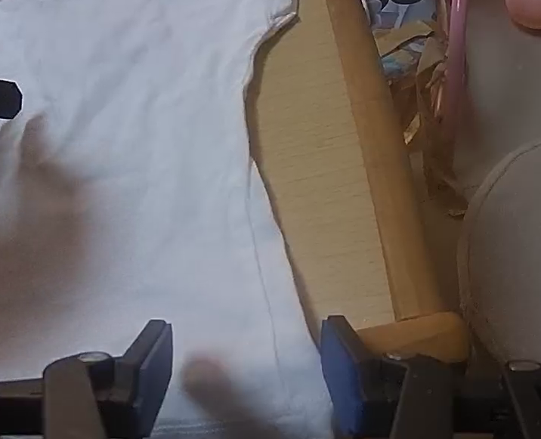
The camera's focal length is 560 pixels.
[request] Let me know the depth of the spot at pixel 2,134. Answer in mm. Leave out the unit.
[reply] 279
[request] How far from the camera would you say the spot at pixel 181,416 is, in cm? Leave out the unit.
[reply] 17.7
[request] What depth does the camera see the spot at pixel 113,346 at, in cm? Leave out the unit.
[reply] 19.7
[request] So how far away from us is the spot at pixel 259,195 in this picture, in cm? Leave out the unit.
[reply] 21.3
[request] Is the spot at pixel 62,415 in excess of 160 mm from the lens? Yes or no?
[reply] no
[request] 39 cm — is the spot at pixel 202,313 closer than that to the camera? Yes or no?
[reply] yes
